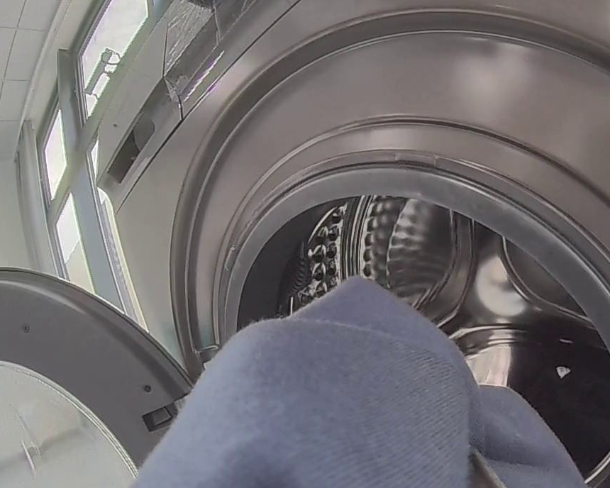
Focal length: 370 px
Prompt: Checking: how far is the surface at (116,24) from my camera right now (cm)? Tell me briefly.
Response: Somewhere near 203.0 centimeters.

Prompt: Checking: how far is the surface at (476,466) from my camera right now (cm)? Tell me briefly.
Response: Somewhere near 6.8 centimeters.

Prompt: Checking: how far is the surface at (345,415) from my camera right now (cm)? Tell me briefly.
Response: Somewhere near 6.7 centimeters.

